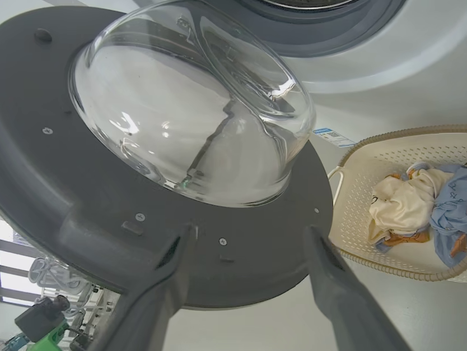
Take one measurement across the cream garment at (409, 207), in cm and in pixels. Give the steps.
True span ≈ 8.3 cm
Endpoints: (404, 180), (415, 232)
Span in pixels = √((415 - 404)² + (232 - 180)²) = 53 px
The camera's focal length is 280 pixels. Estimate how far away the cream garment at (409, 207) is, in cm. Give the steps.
Depth = focal length × true span / span in pixels = 280 × 8.3 / 53 = 43.8 cm
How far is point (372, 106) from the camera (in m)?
0.471
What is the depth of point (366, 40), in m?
0.348
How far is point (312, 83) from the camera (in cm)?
47.4
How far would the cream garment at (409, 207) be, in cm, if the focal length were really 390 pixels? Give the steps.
Depth = focal length × true span / span in pixels = 390 × 8.3 / 53 = 61.1 cm
